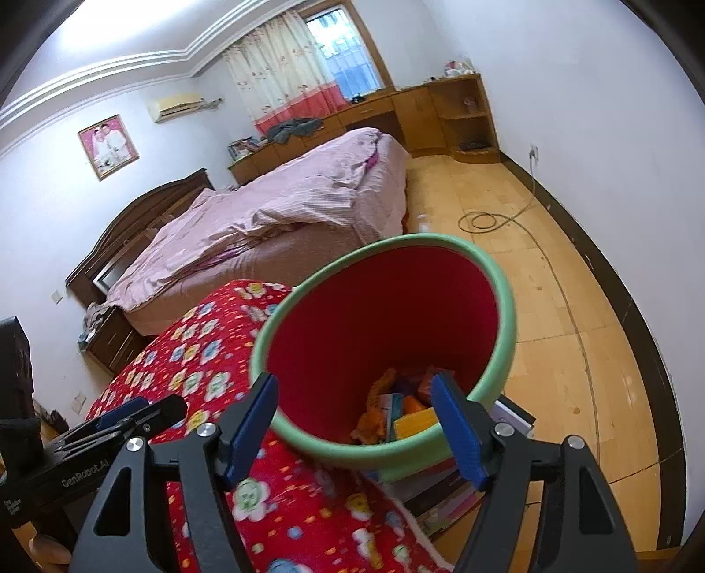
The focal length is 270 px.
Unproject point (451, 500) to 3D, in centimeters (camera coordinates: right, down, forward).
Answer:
(13.9, 27.4, 29.1)

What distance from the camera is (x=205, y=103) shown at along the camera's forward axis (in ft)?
8.231

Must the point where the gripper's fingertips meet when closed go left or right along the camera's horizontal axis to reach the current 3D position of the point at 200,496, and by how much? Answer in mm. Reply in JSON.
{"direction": "left", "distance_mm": 40}

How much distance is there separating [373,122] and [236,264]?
99.42 inches

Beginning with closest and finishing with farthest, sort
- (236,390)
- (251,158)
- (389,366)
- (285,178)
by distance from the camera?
(236,390)
(389,366)
(285,178)
(251,158)

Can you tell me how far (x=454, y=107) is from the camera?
6.006 feet

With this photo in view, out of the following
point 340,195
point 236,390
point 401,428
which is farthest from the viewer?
point 340,195

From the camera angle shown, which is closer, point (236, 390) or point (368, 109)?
point (236, 390)

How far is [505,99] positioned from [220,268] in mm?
1912

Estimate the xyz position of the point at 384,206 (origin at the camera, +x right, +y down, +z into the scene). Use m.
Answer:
(0.120, -0.394, 1.013)

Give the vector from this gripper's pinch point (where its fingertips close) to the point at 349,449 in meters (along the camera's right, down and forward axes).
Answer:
(-0.004, 0.058, 0.032)

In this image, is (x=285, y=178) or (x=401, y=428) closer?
(x=401, y=428)

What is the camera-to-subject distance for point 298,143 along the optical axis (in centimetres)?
276.5

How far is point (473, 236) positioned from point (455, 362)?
1076 mm

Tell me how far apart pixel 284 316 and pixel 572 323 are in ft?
2.943

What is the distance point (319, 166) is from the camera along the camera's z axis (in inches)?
49.05

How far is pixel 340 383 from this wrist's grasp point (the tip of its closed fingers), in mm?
248

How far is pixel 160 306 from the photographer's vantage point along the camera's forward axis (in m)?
1.244

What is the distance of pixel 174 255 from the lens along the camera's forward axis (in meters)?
1.345

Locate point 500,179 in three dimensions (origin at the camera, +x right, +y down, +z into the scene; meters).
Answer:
(1.069, -0.925, 1.596)

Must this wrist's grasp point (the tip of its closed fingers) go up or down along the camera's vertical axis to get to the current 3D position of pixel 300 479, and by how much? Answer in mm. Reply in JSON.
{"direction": "down", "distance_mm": 92}

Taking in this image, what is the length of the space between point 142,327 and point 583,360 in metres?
2.365

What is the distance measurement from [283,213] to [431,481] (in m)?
0.791

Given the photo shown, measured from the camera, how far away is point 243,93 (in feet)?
8.372

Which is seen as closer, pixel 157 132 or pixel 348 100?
pixel 157 132

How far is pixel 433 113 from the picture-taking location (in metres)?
2.075

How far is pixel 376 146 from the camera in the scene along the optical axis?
4.795 feet
